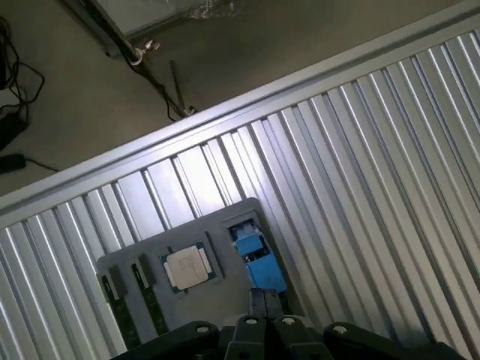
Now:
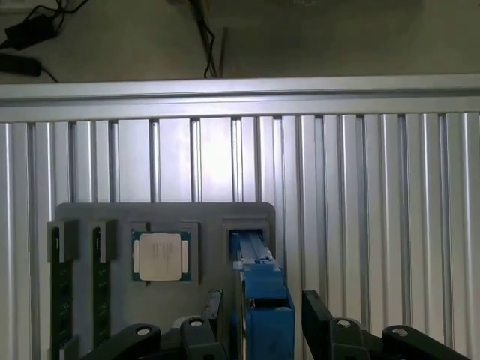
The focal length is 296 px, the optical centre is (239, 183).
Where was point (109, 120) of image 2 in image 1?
[111, 182]
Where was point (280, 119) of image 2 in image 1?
[237, 132]
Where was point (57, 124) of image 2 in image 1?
[73, 201]
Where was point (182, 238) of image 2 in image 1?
[198, 248]
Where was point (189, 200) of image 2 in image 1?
[192, 218]
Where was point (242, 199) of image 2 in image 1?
[232, 202]
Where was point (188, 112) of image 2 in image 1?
[165, 154]
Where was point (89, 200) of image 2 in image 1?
[119, 247]
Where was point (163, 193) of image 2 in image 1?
[171, 221]
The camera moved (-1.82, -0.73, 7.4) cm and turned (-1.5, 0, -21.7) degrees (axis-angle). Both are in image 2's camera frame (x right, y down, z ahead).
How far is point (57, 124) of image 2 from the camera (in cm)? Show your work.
In image 1: (73, 201)
Lens distortion: small
With the camera's turn undone = (73, 201) rotated by (1.5, 0, 21.7) degrees = (79, 131)
Disparity in x = 79 - 57 = 22 px
Pixels from centre = 79 - 239 = -160 px
Depth = (focal length · move right - pixels from centre · move ahead) / disparity = (296 · (-1.82) - (-160) · 7.4) / 22 = (-538.72 - (-1184)) / 22 = 645.28 / 22 = 29.3 cm
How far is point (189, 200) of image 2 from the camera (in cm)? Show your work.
In image 1: (192, 218)
Lens distortion: small
With the camera's turn undone = (192, 218) rotated by (1.5, 0, 21.7) degrees = (184, 191)
Disparity in y = 191 - 200 = -9 px, too small to triangulate
Estimated depth ≈ 28.0 cm
